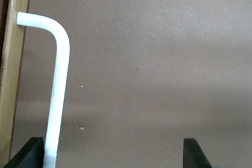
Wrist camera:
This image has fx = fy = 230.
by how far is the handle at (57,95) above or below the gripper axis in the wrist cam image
47 millimeters up

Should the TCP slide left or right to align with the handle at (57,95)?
left

